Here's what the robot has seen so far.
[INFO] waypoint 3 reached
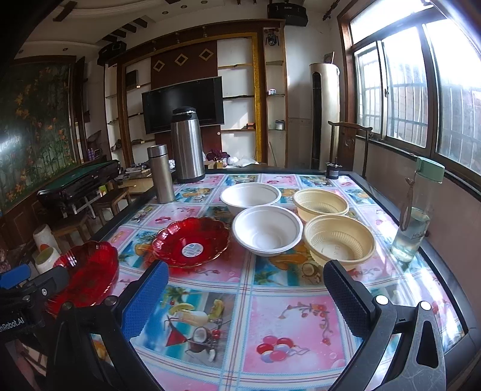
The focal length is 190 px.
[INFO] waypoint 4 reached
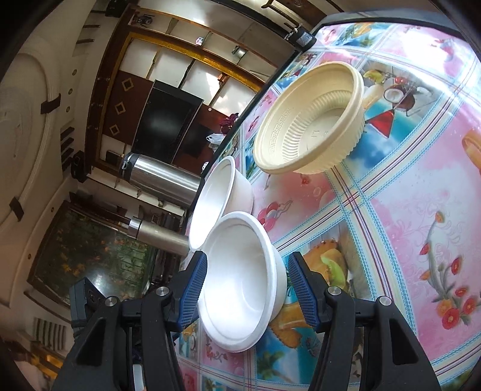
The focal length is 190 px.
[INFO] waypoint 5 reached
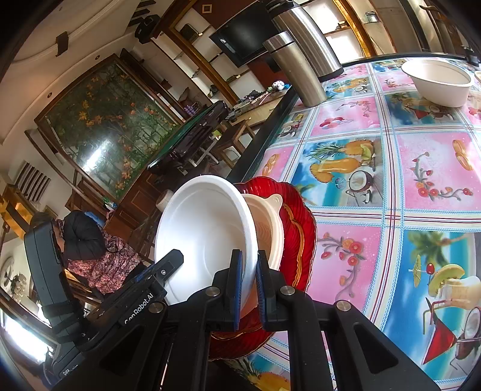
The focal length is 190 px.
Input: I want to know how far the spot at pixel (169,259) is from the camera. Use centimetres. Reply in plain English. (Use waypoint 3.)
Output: Roughly 32.4 centimeters.
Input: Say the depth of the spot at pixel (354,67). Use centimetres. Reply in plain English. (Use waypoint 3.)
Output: 148.9 centimeters from the camera.
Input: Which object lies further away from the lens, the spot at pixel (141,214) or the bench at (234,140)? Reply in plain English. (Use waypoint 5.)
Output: The spot at pixel (141,214).
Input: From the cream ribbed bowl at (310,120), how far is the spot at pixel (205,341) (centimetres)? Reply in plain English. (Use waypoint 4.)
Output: Just about 36.4 centimeters.
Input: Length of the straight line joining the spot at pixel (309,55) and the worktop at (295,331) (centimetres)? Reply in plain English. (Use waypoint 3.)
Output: Close to 283.2 centimeters.
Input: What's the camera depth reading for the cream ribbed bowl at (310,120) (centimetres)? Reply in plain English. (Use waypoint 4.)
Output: Estimated at 21.1 centimeters.
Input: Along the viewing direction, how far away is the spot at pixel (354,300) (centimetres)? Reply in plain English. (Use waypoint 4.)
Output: 6.6 centimeters.
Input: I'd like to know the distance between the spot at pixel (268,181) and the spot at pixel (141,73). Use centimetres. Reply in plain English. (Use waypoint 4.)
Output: It's about 257.4 centimeters.
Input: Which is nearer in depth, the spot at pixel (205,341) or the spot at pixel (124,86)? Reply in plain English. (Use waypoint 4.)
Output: Closer: the spot at pixel (205,341)
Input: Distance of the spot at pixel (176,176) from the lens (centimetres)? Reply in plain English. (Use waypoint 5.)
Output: Its depth is about 229.0 centimeters.
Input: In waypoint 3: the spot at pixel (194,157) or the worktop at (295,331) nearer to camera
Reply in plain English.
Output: The worktop at (295,331) is closer.
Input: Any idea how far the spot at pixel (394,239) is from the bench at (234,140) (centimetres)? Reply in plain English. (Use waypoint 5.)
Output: Roughly 151.9 centimeters in a straight line.
